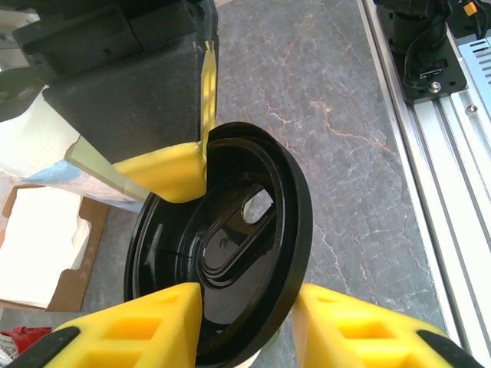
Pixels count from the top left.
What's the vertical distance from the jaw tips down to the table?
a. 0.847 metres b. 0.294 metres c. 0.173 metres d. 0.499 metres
b.
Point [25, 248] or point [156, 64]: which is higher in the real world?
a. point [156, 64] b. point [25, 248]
a.
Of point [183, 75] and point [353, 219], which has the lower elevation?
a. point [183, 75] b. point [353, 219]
b.
